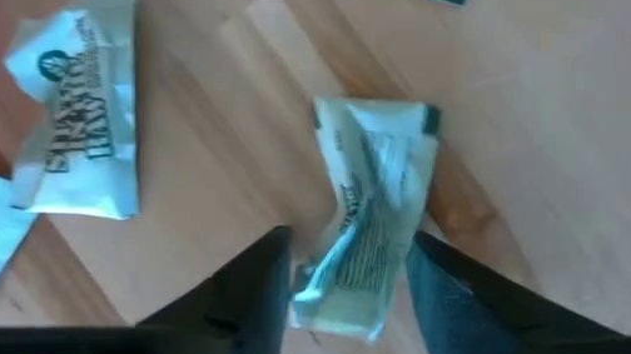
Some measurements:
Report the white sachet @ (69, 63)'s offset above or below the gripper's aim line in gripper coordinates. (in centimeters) Up: 4.8 centimeters
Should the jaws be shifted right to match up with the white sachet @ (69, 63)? No
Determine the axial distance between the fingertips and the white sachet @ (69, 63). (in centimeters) 1.0 centimeters
